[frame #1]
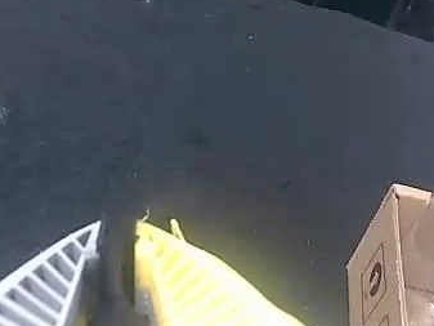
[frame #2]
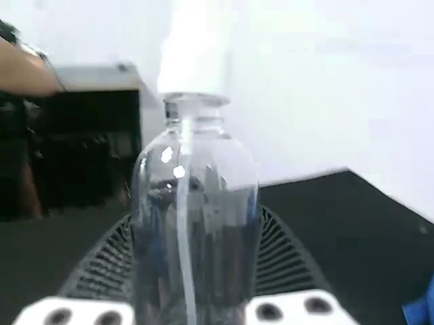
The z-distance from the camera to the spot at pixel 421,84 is 42.4cm.
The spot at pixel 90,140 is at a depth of 160.7cm.
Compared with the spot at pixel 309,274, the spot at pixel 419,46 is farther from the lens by 32.4cm.
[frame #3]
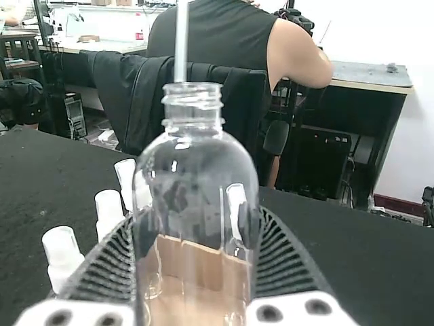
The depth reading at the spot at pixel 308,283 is 8.4cm.
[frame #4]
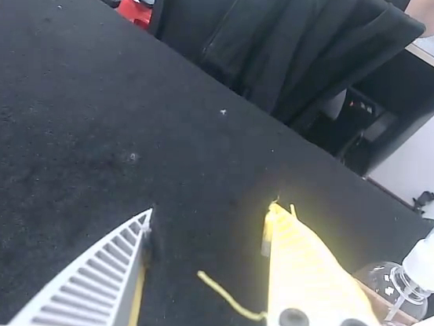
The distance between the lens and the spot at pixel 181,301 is 25.1cm.
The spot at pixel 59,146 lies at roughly 29.6cm from the camera.
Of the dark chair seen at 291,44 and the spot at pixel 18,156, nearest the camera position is the spot at pixel 18,156.
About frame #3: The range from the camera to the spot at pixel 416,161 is 150.3cm.
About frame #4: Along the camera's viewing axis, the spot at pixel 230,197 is 34.4cm out.
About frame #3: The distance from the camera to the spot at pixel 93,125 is 201.9cm.
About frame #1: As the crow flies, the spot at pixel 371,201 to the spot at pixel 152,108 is 12.1cm.
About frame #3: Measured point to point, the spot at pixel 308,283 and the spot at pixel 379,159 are 175.2cm apart.
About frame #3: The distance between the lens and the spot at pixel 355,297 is 31.2cm.
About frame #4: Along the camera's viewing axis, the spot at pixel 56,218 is 25.1cm out.
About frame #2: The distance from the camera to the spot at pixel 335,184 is 50.8cm.
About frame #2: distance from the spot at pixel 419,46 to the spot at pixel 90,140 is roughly 150.4cm
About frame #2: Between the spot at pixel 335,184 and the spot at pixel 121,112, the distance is 137.7cm.
